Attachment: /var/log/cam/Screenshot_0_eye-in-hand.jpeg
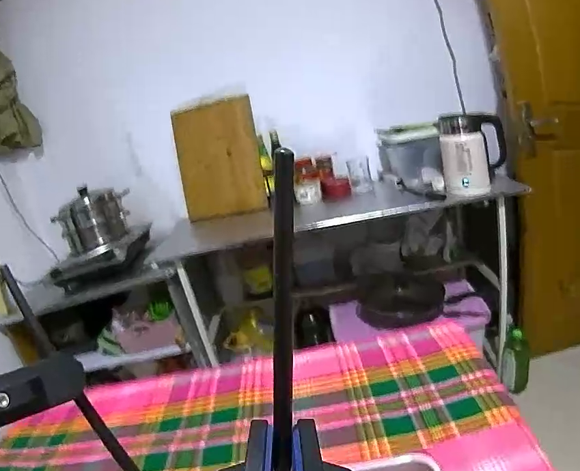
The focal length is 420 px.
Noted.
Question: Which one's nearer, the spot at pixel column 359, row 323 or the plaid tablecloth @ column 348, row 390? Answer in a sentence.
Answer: Out of the spot at pixel column 359, row 323 and the plaid tablecloth @ column 348, row 390, closest to the camera is the plaid tablecloth @ column 348, row 390.

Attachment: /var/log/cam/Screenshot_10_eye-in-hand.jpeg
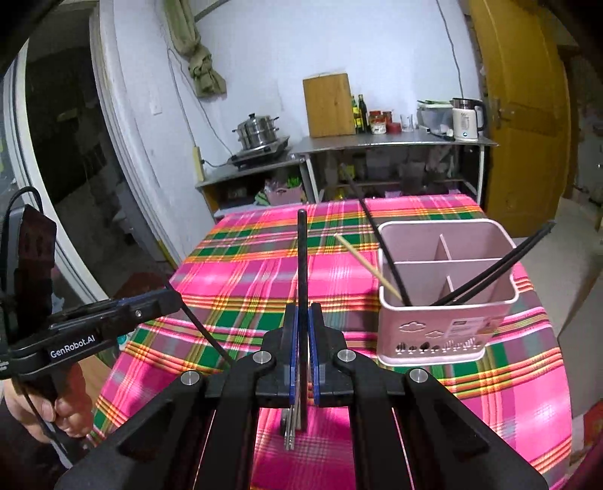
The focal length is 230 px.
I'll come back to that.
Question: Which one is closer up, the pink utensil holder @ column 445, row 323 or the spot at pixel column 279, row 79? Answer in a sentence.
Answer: Depth-wise, of the pink utensil holder @ column 445, row 323 and the spot at pixel column 279, row 79, the nearer is the pink utensil holder @ column 445, row 323.

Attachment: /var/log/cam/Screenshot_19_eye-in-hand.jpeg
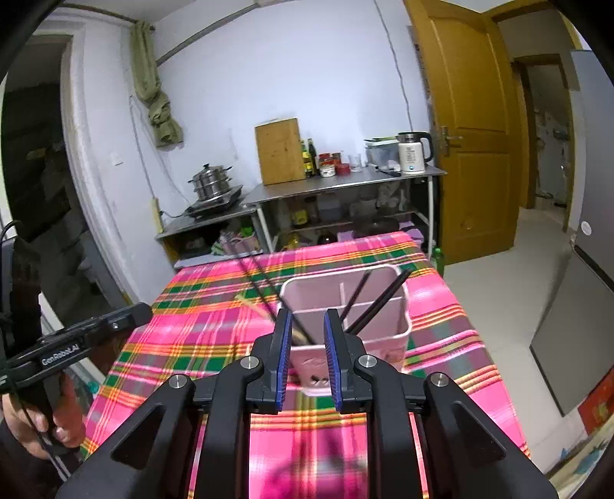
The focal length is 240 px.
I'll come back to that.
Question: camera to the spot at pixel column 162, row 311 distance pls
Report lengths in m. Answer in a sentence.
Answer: The distance from the camera to the spot at pixel column 162, row 311 is 0.55 m.

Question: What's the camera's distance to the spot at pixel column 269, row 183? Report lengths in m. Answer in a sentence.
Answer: Looking through the camera, the spot at pixel column 269, row 183 is about 1.62 m away.

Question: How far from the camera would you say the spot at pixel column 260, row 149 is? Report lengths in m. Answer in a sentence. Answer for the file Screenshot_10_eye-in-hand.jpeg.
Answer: Measured from the camera, the spot at pixel column 260, row 149 is 1.25 m away.

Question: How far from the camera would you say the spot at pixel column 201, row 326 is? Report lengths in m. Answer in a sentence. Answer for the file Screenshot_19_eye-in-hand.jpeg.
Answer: The spot at pixel column 201, row 326 appears at a camera distance of 0.48 m.

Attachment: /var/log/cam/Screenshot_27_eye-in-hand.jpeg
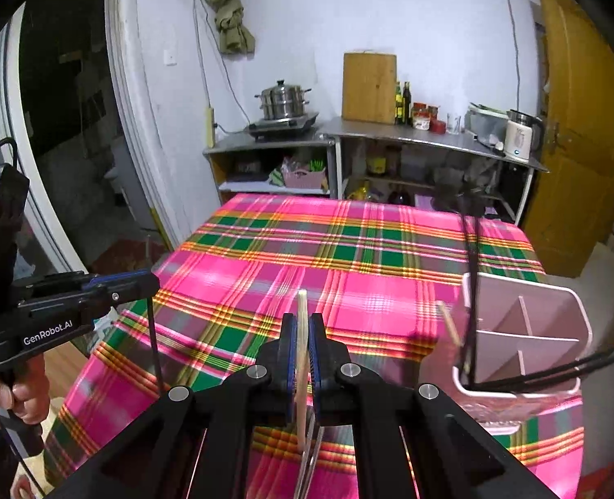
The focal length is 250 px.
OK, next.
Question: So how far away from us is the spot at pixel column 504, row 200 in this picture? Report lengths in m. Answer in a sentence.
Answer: The image puts the spot at pixel column 504, row 200 at a depth of 1.16 m.

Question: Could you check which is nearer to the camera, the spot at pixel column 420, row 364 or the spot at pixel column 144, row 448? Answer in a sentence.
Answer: Of the two, the spot at pixel column 420, row 364 and the spot at pixel column 144, row 448, the one nearest the camera is the spot at pixel column 144, row 448.

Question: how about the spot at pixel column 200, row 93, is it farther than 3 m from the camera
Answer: no

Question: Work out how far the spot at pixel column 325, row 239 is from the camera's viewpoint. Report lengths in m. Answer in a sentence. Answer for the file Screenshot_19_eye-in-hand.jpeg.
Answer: The distance from the camera to the spot at pixel column 325, row 239 comes out to 1.75 m.

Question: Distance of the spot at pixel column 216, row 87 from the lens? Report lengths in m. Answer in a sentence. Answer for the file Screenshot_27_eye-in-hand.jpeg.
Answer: Looking through the camera, the spot at pixel column 216, row 87 is about 1.20 m away.

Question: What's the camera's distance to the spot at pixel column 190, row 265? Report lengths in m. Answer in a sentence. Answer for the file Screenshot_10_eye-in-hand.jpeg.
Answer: The camera is separated from the spot at pixel column 190, row 265 by 0.54 m.

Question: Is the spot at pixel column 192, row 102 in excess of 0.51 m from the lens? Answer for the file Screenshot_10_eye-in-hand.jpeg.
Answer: yes

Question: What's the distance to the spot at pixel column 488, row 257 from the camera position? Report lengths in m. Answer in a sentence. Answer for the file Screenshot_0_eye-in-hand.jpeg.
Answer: From the lens, the spot at pixel column 488, row 257 is about 1.43 m away.

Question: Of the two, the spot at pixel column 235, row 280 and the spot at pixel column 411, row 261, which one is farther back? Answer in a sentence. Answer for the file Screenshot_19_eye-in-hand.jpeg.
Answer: Comparing the spot at pixel column 235, row 280 with the spot at pixel column 411, row 261, the object at greater depth is the spot at pixel column 235, row 280.

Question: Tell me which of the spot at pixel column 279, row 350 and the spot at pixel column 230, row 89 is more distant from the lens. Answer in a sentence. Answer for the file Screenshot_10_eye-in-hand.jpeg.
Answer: Looking at the spot at pixel column 279, row 350 and the spot at pixel column 230, row 89, the one further back is the spot at pixel column 230, row 89.

